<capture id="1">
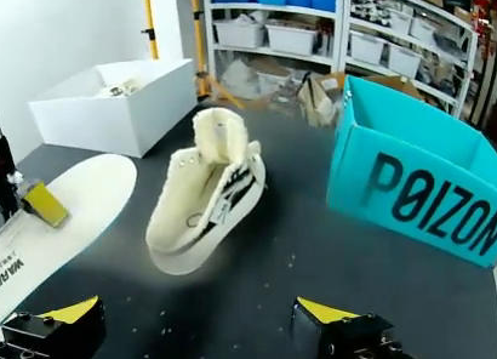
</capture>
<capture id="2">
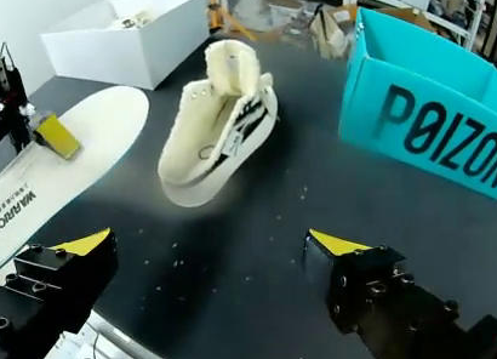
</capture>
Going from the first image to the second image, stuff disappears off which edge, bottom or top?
top
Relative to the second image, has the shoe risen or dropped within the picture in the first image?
dropped
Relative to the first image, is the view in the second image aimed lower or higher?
lower
